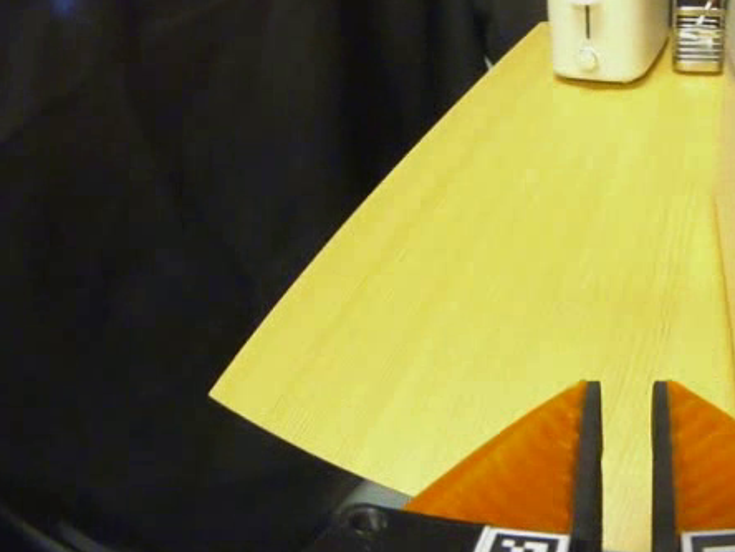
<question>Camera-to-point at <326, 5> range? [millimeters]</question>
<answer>610 mm</answer>
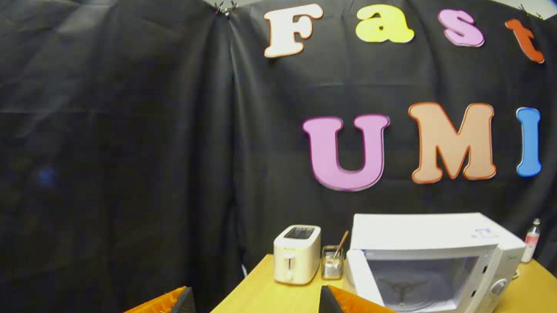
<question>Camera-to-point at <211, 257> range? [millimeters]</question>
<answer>810 mm</answer>
